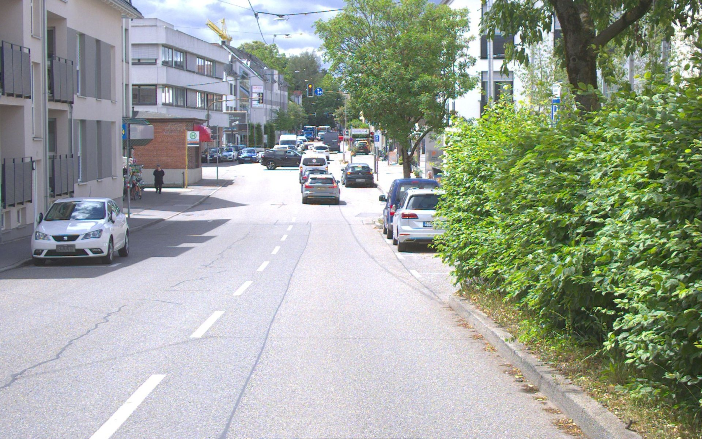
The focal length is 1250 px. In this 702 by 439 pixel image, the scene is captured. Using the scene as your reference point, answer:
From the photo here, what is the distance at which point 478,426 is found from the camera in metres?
8.28

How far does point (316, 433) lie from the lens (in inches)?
311

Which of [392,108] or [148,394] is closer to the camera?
[148,394]

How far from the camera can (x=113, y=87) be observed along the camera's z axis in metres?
46.1

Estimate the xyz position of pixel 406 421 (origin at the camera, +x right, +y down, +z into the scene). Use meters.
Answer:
(0.38, 1.37, 8.35)

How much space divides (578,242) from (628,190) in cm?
256

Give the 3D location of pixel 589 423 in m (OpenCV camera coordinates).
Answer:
(1.53, 1.31, 7.95)

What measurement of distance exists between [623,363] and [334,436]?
2136 millimetres

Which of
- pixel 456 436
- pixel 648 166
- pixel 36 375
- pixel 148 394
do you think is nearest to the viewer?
pixel 648 166

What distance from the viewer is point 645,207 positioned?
6480 mm

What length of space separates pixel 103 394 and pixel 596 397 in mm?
3615

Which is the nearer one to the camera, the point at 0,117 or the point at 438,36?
the point at 0,117

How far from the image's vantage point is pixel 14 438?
7.66 meters

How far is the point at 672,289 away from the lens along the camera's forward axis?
623 centimetres

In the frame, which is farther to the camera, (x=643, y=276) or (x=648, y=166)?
(x=648, y=166)

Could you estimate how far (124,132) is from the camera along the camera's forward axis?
49145mm

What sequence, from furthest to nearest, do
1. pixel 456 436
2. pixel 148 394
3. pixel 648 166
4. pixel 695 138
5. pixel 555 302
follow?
pixel 555 302 > pixel 148 394 > pixel 456 436 > pixel 648 166 > pixel 695 138

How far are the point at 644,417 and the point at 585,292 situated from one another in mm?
1798

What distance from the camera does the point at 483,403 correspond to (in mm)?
9099

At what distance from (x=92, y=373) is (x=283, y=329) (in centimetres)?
380

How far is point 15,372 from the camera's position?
34.2ft

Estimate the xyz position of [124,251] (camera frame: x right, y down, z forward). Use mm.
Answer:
(-5388, 880, 30104)

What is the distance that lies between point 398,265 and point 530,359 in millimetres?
15749
